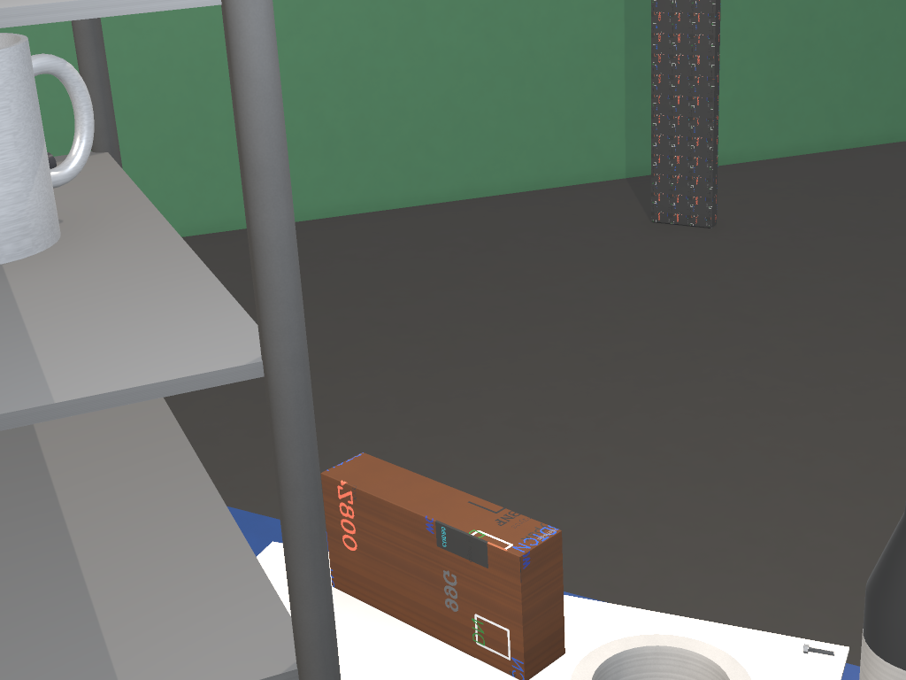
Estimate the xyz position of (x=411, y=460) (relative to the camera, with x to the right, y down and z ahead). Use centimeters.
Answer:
(-7.7, 22.5, 251.1)

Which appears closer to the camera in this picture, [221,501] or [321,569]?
[321,569]

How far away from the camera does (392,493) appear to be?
0.827 m

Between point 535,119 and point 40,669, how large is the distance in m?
3.692

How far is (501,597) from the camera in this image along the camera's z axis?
0.773 m

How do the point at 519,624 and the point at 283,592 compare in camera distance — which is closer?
the point at 519,624

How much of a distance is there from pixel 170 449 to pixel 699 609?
4.543 ft

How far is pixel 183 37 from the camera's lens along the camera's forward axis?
376.5 centimetres

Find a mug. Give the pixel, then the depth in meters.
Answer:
[27,150], 0.644 meters

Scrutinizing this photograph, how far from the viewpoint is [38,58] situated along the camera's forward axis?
67.6 cm

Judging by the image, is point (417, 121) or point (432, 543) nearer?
point (432, 543)

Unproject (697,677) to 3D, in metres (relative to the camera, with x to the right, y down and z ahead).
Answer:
(0.139, 0.192, 0.766)

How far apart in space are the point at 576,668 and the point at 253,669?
9.79 inches

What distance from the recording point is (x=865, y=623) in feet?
2.002

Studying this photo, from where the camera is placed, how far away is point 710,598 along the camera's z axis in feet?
6.652

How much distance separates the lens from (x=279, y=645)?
57.8 cm

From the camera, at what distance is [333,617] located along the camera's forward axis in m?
0.553

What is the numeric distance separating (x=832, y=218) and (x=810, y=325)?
2.777 ft
